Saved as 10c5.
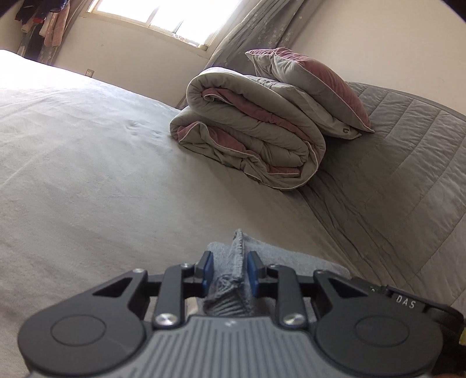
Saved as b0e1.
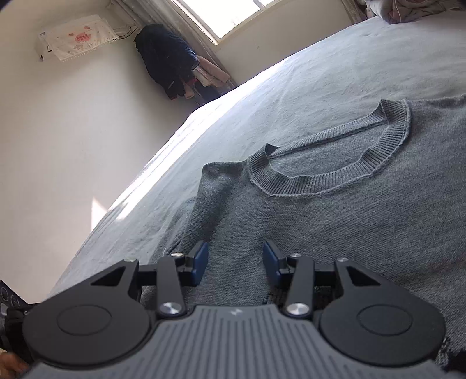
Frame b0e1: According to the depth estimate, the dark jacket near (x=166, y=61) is 187cm from the camera.
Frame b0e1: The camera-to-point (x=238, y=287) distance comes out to 15cm.
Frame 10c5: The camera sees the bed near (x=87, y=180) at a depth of 28cm.
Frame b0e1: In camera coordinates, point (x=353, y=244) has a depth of 12cm.
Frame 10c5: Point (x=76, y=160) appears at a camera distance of 30cm.
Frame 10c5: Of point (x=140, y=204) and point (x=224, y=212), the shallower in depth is point (x=140, y=204).
